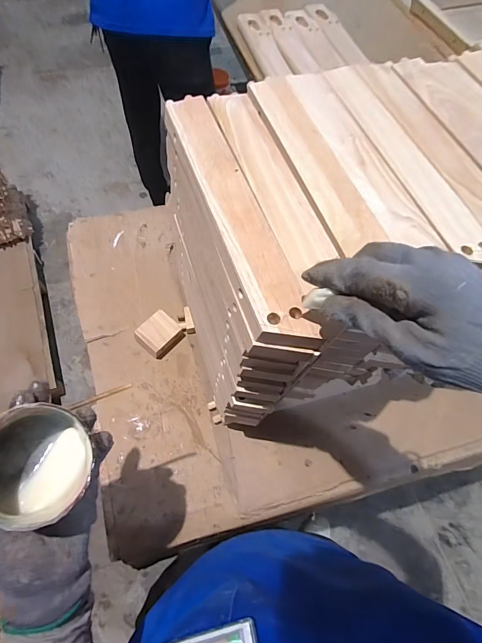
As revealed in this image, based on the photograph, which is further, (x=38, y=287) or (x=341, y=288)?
(x=38, y=287)

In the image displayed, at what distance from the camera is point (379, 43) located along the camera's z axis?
109.7 centimetres

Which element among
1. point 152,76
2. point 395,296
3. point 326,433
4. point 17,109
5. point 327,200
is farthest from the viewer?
point 17,109

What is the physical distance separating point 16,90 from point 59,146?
0.496m

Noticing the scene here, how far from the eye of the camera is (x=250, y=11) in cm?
104.9

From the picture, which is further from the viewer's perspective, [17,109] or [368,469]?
[17,109]

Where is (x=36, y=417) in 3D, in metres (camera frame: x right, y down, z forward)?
(-0.170, 0.079, 0.277)

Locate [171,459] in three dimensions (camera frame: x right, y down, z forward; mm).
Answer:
(-106, 207, 524)

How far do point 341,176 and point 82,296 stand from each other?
48.1cm

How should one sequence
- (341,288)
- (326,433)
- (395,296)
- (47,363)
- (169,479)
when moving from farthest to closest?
(47,363) > (326,433) > (169,479) > (341,288) > (395,296)

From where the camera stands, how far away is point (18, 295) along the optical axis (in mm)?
1263

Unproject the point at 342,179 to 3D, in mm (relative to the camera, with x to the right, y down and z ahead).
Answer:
(91, -131, 340)

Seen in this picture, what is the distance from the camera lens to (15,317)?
4.041 feet

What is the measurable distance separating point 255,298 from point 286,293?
24 millimetres

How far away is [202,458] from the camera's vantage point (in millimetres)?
534

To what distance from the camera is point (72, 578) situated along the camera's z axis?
26.0cm

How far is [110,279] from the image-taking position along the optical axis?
649 mm

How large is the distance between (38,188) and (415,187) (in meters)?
1.828

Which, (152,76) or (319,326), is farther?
(152,76)

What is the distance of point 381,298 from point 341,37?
1.146 m

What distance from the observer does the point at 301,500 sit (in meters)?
0.528

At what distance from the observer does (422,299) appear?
0.648 feet

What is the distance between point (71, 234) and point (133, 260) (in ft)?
0.449
